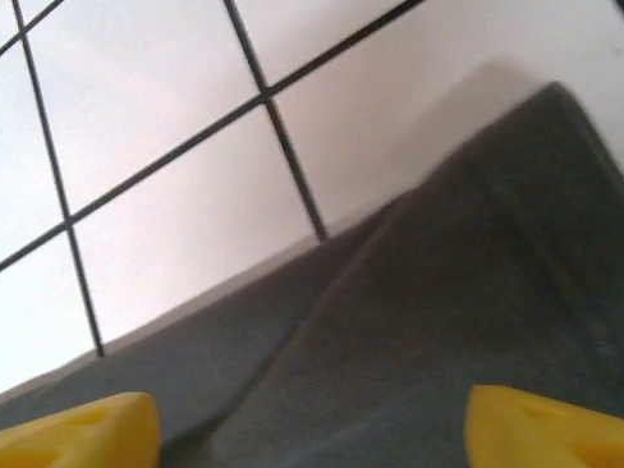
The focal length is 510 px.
Input: So how much further back is the spot at pixel (215, 118) than the spot at pixel (449, 443), then?
A: 4.4 centimetres B: 7.4 centimetres
Output: A
Input: Give me the direct distance from the spot at pixel (257, 288) to the spot at pixel (400, 230).
A: 10.7 centimetres B: 4.9 centimetres C: 23.2 centimetres
Output: B
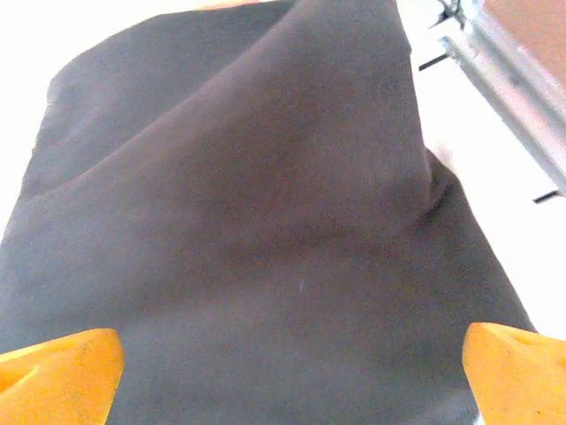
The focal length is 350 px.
Input: Give me the direct distance from the spot at pixel (470, 255) to the spot at pixel (485, 327).
A: 7.3 centimetres B: 13.3 centimetres C: 24.5 centimetres D: 44.9 centimetres
Output: A
